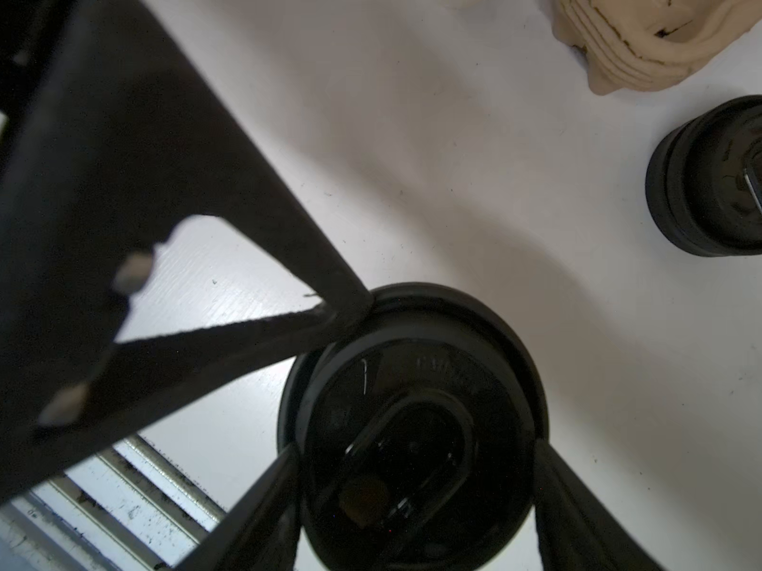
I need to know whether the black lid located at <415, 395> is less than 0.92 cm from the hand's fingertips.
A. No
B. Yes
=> A
